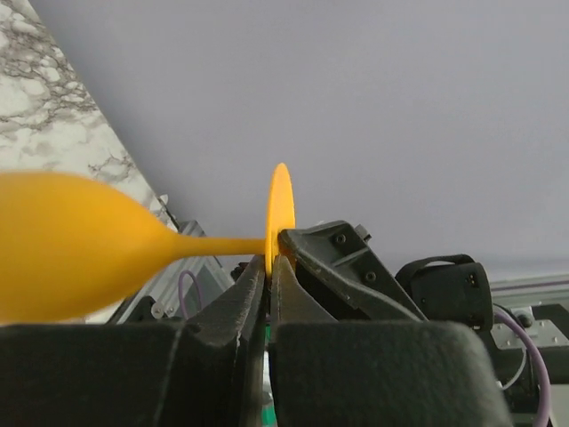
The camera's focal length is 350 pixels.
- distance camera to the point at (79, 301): 6 in
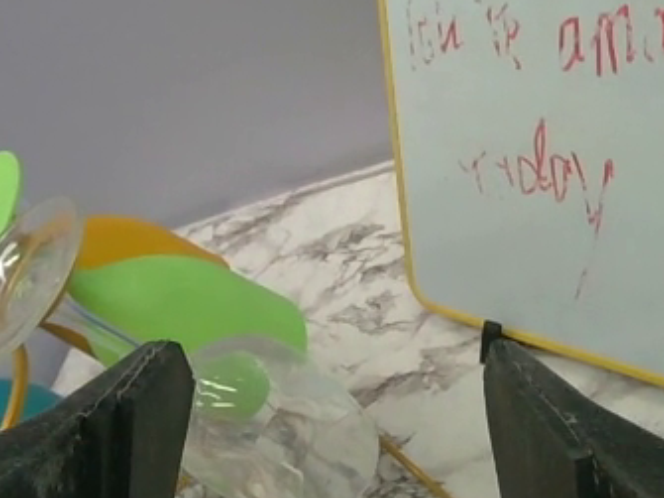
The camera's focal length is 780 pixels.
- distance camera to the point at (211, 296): 15 in
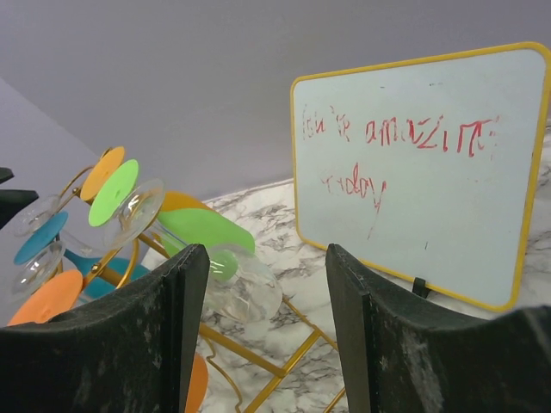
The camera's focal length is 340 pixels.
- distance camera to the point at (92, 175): 16 in
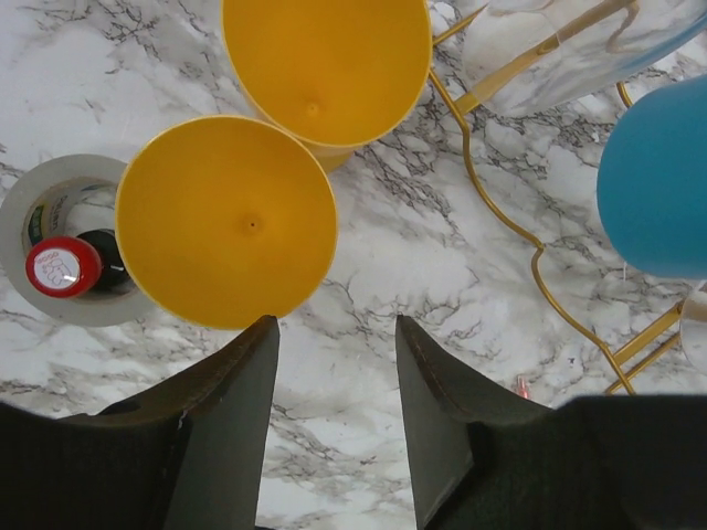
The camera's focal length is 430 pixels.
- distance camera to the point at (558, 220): 14 in
